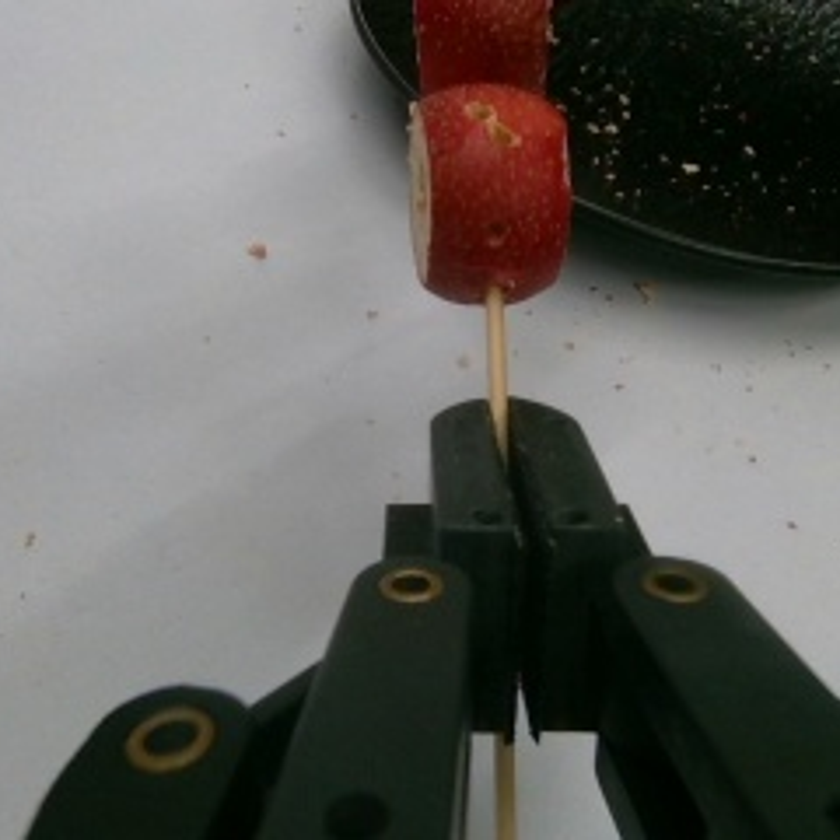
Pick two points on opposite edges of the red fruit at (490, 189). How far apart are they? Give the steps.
Real span: about 2.4 cm
Edge pixels: (490, 85), (490, 285)
Apparent span = 285 - 85 = 200 px
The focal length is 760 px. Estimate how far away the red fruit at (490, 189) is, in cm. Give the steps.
Depth = focal length * real span / apparent span = 760 * 2.4 / 200 = 9.1 cm
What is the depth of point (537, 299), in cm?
18.8
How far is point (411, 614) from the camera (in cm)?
6.6
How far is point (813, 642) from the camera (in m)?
0.14
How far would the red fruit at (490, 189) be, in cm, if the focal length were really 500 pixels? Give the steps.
Depth = focal length * real span / apparent span = 500 * 2.4 / 200 = 6.0 cm
